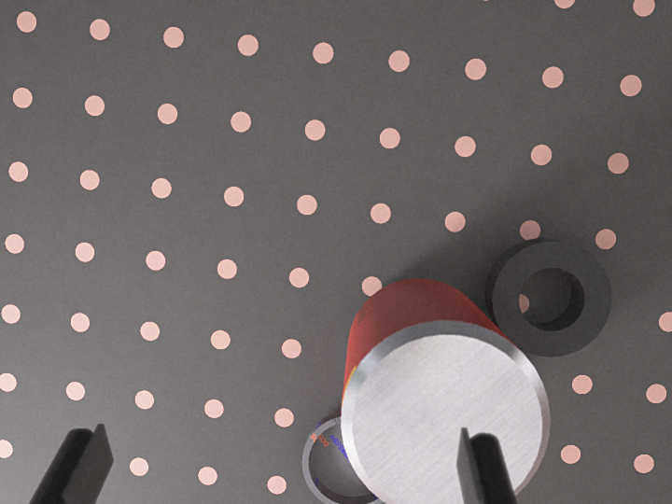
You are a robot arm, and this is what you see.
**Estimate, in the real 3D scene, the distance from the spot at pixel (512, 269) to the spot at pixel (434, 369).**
about 106 millimeters

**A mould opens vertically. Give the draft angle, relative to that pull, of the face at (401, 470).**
about 90°

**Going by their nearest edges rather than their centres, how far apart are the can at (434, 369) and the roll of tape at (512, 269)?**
about 4 millimeters

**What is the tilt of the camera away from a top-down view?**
about 6°

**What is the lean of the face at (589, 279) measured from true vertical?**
about 90°

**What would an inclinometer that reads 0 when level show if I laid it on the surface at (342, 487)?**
about 0°

